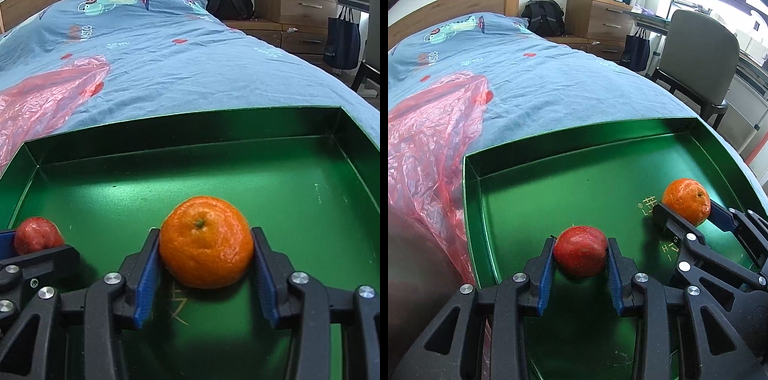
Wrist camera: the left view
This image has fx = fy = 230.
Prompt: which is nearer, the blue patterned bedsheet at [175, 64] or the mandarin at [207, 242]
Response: the mandarin

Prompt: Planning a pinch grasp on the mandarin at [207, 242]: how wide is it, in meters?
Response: approx. 0.043 m

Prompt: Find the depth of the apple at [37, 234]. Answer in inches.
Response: approx. 4.1 in

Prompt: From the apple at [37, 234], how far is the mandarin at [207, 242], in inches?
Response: approx. 3.9 in

